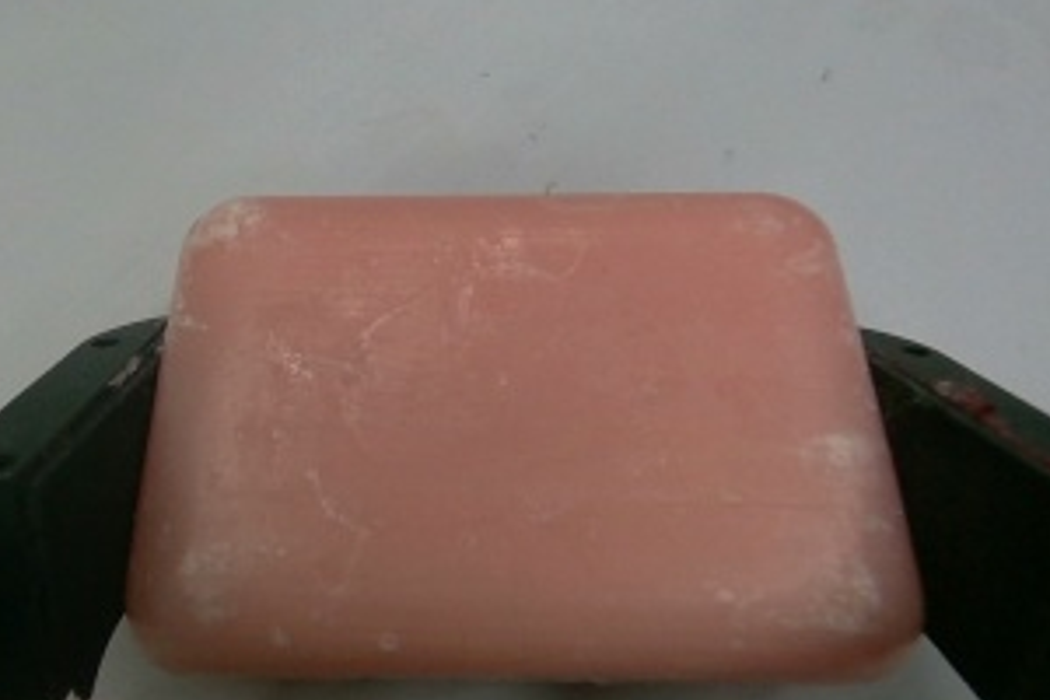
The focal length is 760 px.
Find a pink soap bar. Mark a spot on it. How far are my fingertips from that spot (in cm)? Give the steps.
Where the fingertips would meet: at (485, 369), depth ~ 11.4 cm
Pink soap bar: at (519, 467), depth ~ 7.1 cm
Ahead = object depth - fingertip depth = 7.1 - 11.4 = -4.3 cm
Right of the fingertips ~ 0.0 cm
Down from the fingertips ~ 0.6 cm
Total distance = sqrt(ahead**2 + right**2 + down**2) = sqrt((-4.3)**2 + 0.0**2 + 0.6**2) = 4.3 cm
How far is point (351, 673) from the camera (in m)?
0.068
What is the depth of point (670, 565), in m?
0.067
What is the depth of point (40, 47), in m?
0.138
